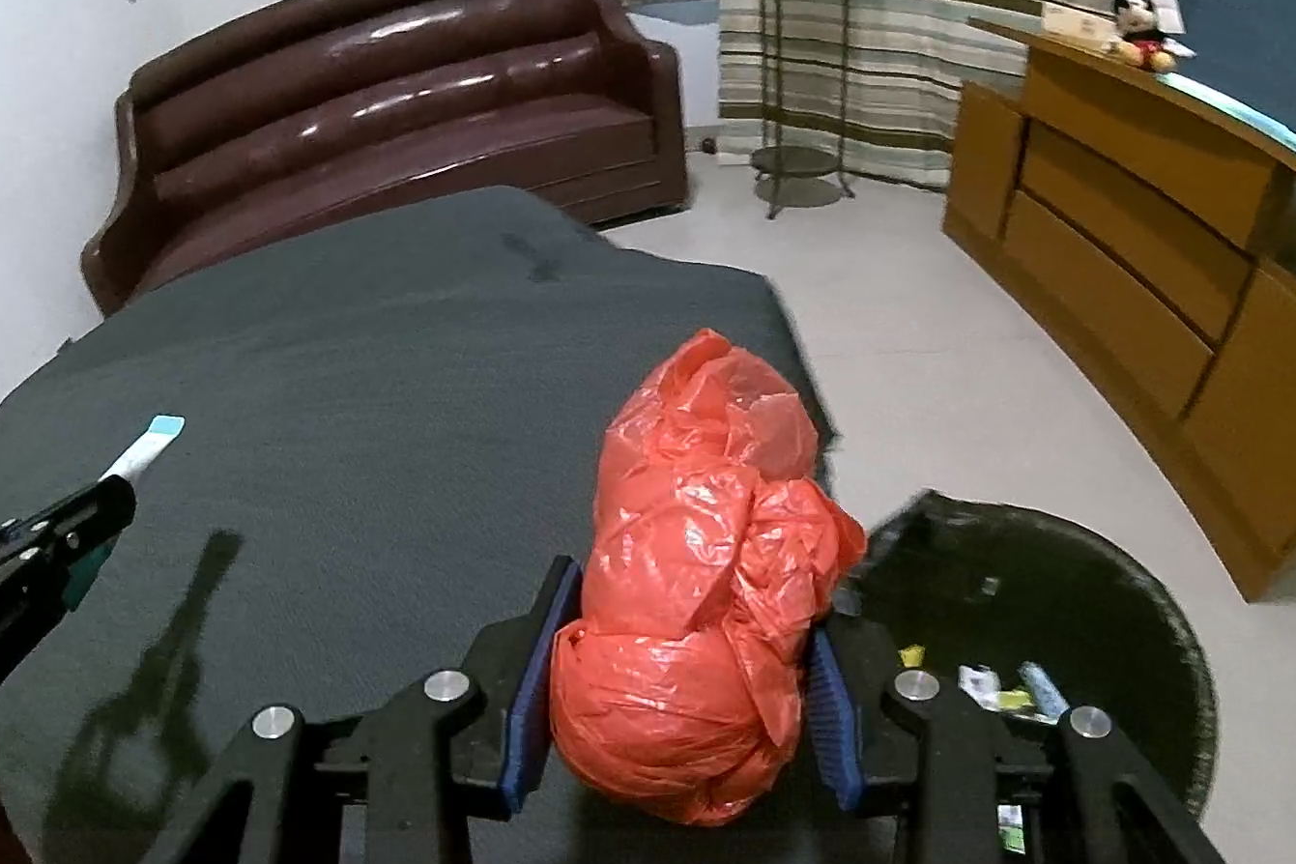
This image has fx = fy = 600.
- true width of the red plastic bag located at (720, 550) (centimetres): 3.7
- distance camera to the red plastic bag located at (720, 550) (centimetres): 8.8
